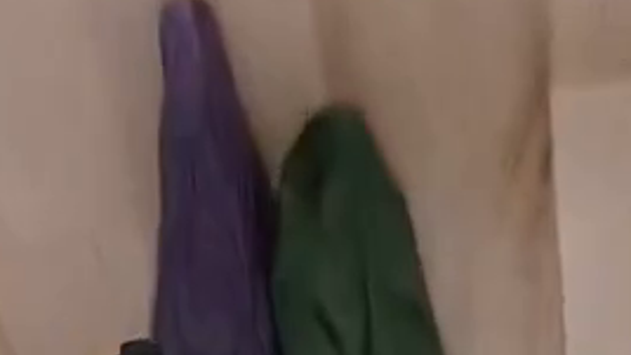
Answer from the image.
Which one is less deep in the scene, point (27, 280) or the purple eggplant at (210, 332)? the purple eggplant at (210, 332)
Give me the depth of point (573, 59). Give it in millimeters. 160 mm
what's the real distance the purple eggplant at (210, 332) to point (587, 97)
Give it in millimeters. 94 mm
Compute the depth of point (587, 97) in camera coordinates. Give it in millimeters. 161 mm
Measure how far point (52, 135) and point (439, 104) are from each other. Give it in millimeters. 85 mm
